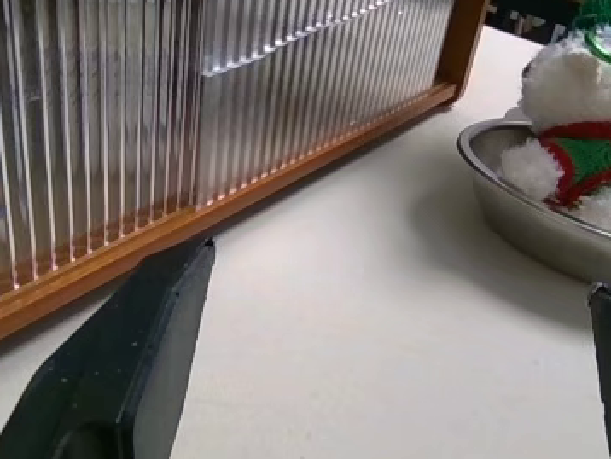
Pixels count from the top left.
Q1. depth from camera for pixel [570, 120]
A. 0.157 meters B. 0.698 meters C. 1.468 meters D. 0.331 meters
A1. D

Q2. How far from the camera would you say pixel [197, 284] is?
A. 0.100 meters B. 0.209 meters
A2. A

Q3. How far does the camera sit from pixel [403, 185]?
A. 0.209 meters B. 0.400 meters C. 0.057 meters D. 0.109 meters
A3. B

